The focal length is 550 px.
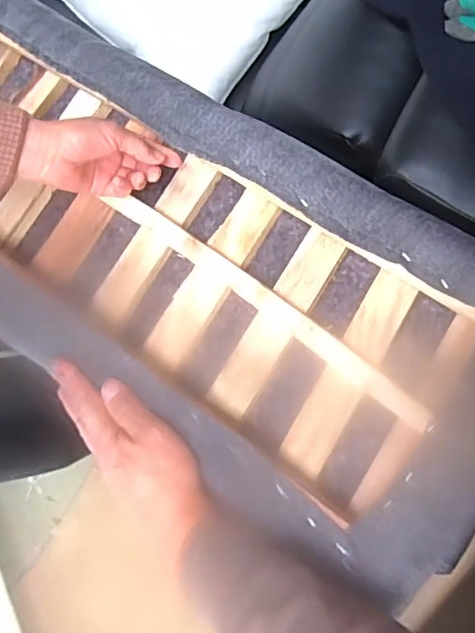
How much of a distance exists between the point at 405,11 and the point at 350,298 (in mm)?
313

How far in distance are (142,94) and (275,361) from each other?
311 mm

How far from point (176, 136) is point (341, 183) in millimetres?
182

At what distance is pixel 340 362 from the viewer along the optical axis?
0.484 meters

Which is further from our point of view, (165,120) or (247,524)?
(165,120)

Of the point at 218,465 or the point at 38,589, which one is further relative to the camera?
the point at 38,589

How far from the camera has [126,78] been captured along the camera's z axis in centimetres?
57.7

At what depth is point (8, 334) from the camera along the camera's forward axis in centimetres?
58.5

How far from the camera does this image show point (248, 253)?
56.7cm

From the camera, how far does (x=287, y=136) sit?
1.746ft

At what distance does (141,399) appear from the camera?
20.32 inches

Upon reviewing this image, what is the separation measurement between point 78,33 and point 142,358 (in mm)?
377

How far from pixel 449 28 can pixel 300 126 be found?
0.681ft

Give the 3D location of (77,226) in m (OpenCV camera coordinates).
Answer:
(-0.181, -0.108, 0.644)

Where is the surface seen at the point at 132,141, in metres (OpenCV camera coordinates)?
(-0.099, -0.168, 0.515)

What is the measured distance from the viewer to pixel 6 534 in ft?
4.411

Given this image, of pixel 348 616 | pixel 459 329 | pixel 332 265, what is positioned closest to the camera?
pixel 348 616

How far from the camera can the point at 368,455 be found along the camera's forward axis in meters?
0.523

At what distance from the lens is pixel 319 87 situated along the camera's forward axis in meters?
0.630

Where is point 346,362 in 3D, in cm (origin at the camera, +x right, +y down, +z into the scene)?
(9.5, 3.6, 48.3)

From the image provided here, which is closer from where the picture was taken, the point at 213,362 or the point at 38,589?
the point at 213,362

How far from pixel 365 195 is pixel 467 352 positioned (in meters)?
0.163

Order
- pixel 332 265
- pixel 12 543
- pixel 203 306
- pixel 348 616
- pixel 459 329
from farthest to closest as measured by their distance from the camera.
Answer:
pixel 12 543 → pixel 203 306 → pixel 332 265 → pixel 459 329 → pixel 348 616
